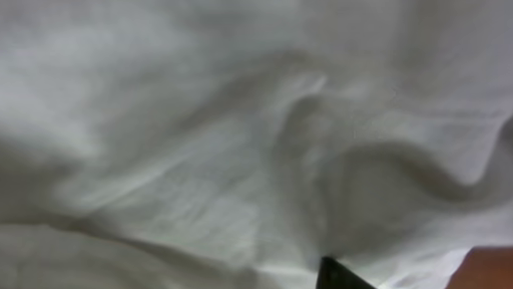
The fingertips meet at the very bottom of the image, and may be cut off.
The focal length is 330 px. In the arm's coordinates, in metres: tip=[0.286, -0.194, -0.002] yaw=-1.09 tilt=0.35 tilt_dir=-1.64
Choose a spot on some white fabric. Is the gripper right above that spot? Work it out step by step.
White fabric: at (167, 135)
Spot straight below the gripper: (197, 247)
Offset right in the image ≈ -0.006 m
Offset up in the image ≈ 0.042 m
Image right, in the arm's axes = (cos(yaw), sin(yaw)) = (cos(-1.09), sin(-1.09)) = (0.462, -0.887)
Image up, in the arm's axes = (-sin(yaw), cos(yaw)) = (0.887, 0.462)
Move = offset right * image right + offset up * image up = -0.006 * (0.462, -0.887) + 0.042 * (0.887, 0.462) = (0.034, 0.025) m
Goal = tip + move = (0.286, -0.194) + (0.034, 0.025) = (0.320, -0.169) m
Distance to move = sqrt(0.034^2 + 0.025^2) = 0.042 m
Lined up (within 0.02 m)? 0.042 >= 0.02, so no
